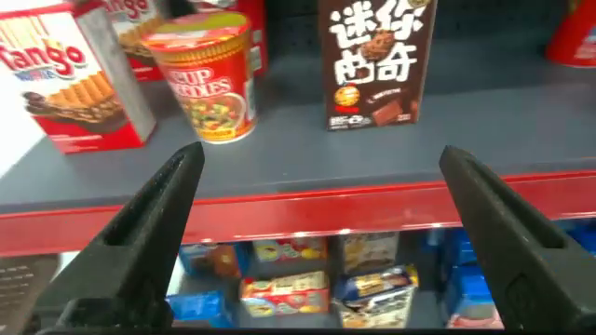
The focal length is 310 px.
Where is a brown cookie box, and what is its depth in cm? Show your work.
Position in the image: (378, 60)
Edge pixels: (323, 65), (426, 65)
Size in the image = 426 - 323 = 103 px
True size ≈ 9.2 cm
Distance = focal length · true size / size in the image = 310 · 9.2 / 103 = 27.7 cm
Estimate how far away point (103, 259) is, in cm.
7.1
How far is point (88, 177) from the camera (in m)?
0.295
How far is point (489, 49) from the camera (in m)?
0.423
